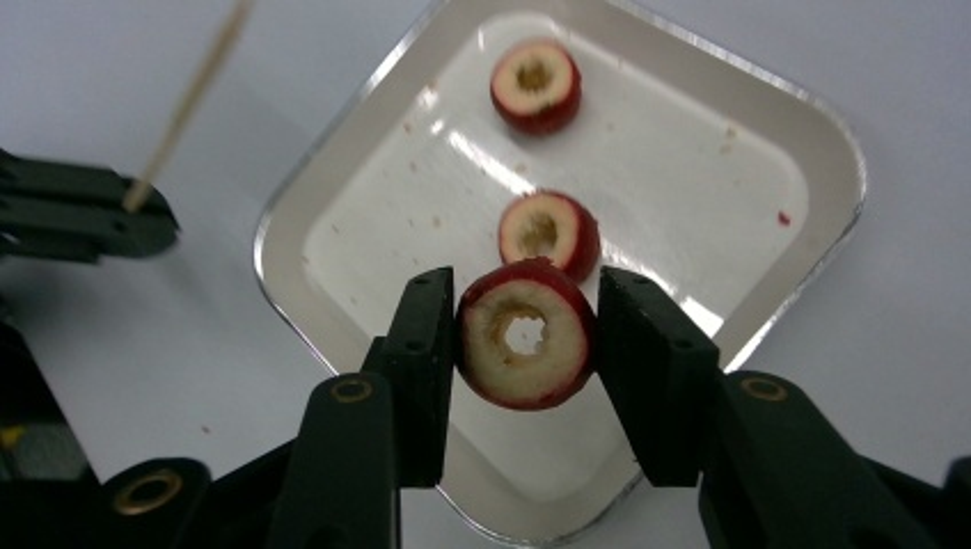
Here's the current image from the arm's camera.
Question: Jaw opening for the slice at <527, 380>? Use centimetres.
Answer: Close to 2.2 cm.

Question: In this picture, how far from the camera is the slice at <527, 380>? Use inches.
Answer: It's about 3.2 in away.

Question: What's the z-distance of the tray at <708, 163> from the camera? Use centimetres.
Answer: Approximately 15.4 cm.

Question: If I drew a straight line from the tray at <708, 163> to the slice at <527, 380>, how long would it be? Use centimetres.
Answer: ~10.8 cm

